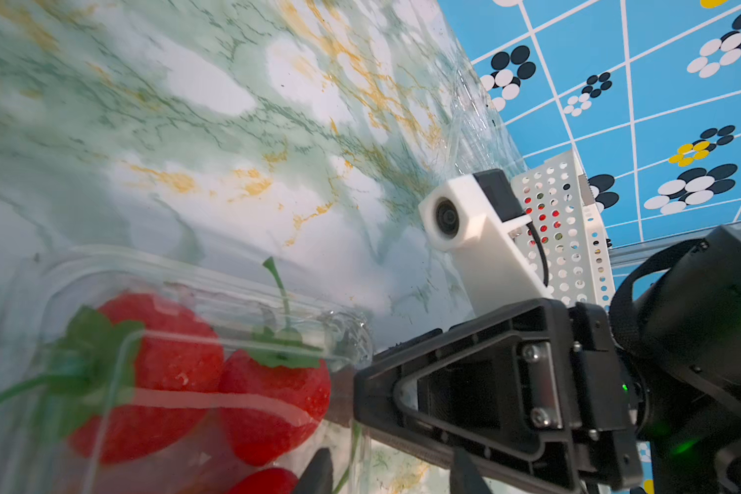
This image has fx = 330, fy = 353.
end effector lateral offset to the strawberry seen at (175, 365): left: 62 mm
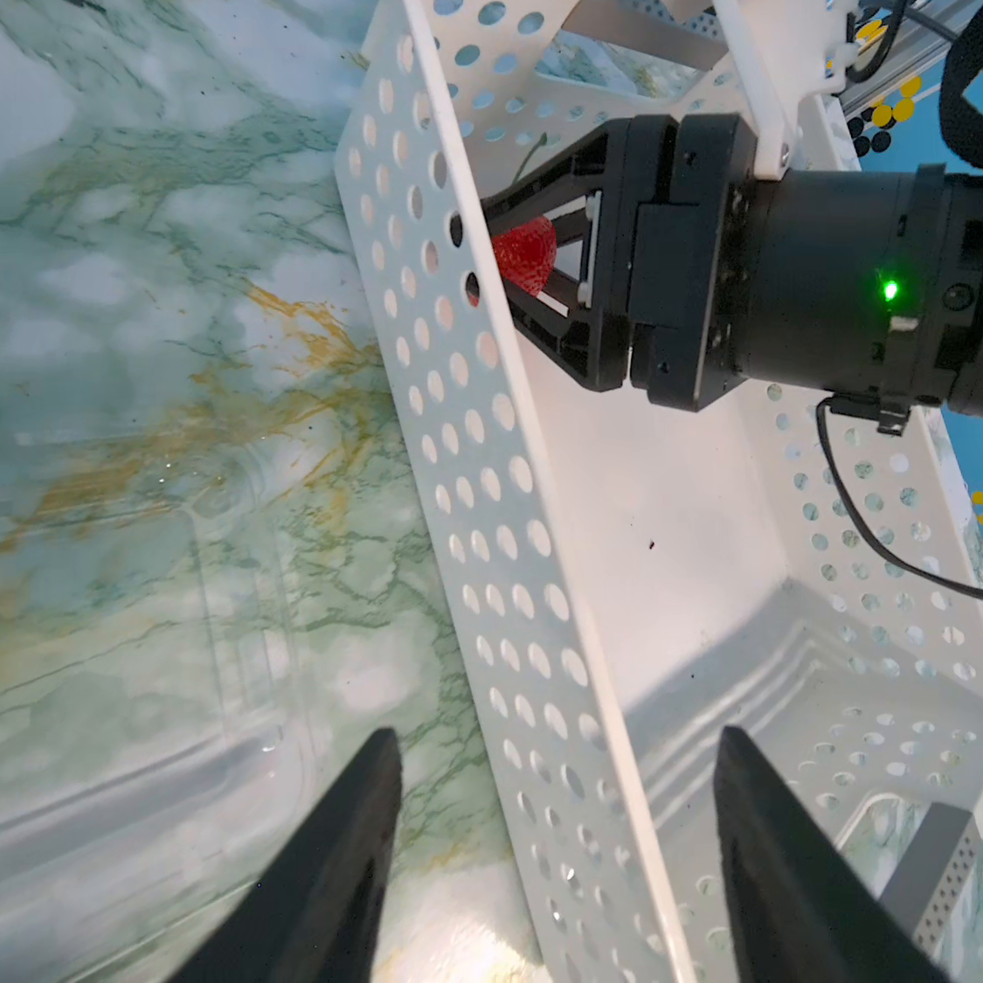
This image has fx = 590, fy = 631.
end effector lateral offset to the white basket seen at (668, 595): right: 53 mm
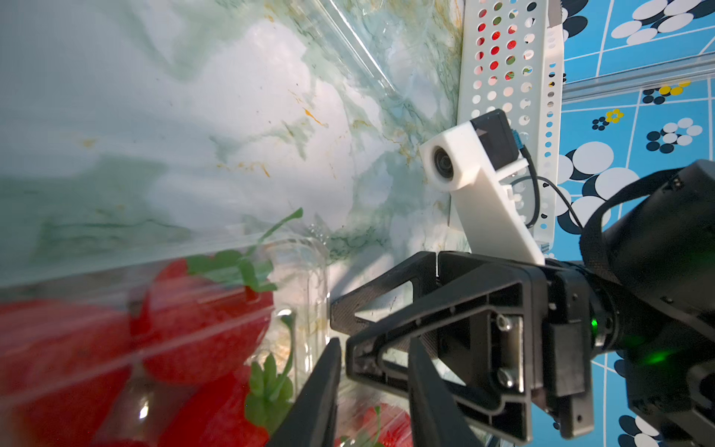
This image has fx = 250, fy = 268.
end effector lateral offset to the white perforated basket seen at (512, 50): right: 142 mm
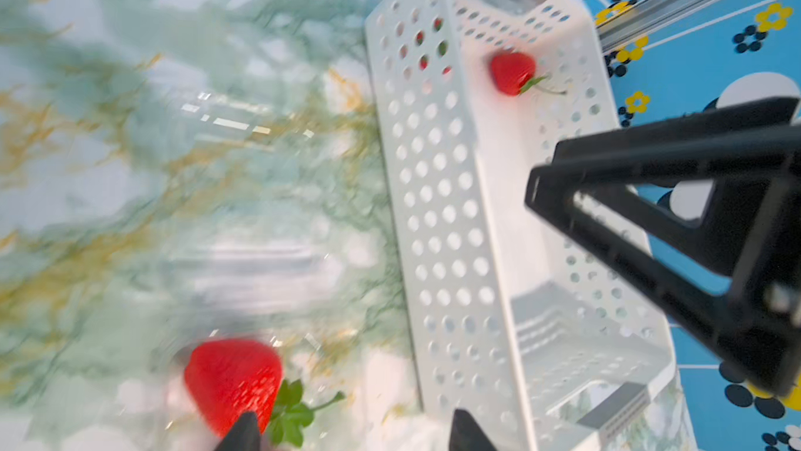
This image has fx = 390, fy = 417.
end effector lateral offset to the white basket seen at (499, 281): right: 77 mm
